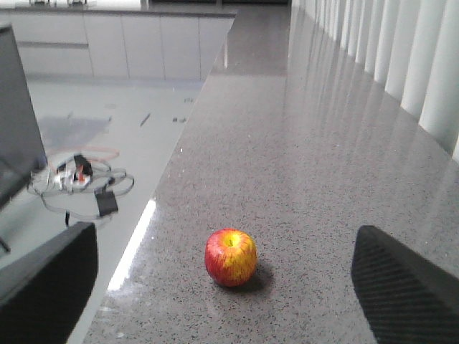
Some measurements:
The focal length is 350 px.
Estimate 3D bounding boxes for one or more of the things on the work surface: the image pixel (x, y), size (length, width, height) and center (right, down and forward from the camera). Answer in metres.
red apple: [231, 258], [0.068, 0.053, 0.063], [0.002, 0.123, 0.487] m

